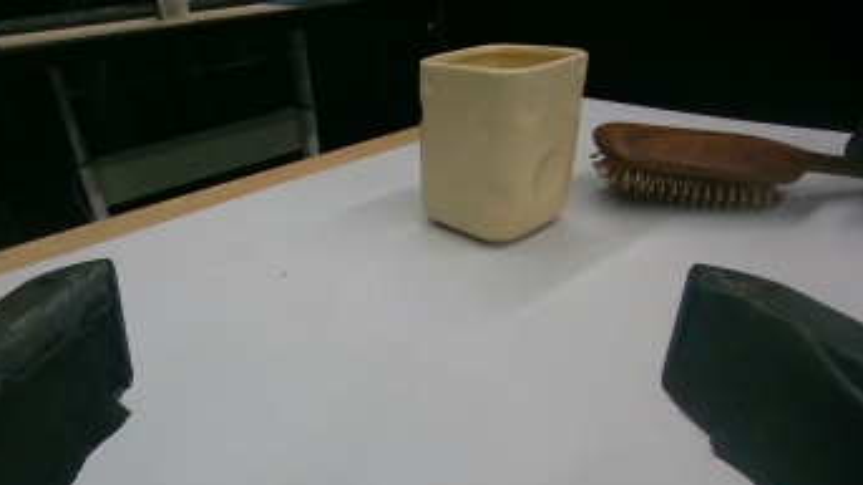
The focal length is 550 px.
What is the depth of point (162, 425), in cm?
24.1
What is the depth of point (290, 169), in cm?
56.9
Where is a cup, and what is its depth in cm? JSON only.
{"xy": [499, 89], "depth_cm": 30.4}
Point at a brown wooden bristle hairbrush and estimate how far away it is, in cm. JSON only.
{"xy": [670, 164], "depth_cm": 37.9}
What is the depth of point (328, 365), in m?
0.270
